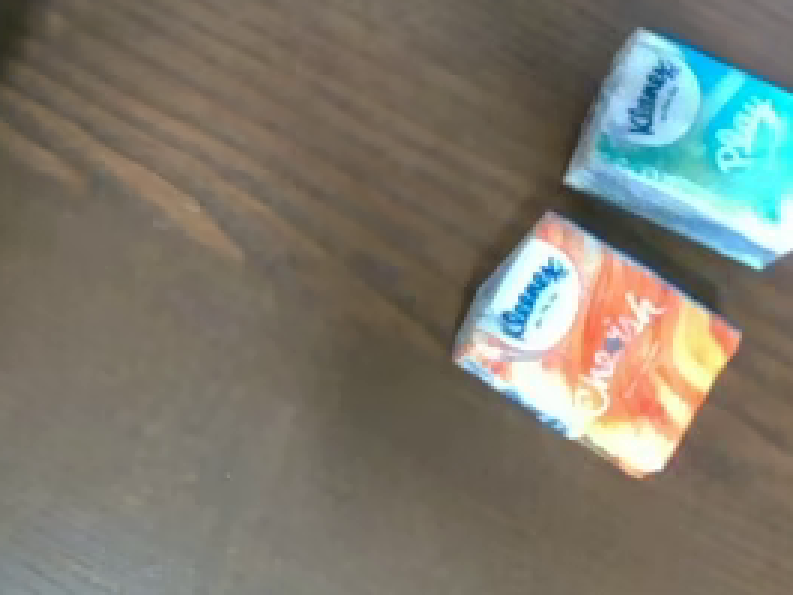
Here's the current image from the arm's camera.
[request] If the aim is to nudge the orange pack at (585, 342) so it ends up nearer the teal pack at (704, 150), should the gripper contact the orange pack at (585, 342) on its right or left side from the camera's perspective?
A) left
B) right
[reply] A
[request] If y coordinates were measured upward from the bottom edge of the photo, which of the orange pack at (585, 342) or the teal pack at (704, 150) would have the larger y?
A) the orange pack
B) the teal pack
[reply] B
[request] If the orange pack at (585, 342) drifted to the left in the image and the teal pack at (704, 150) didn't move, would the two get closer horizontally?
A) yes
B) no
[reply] B
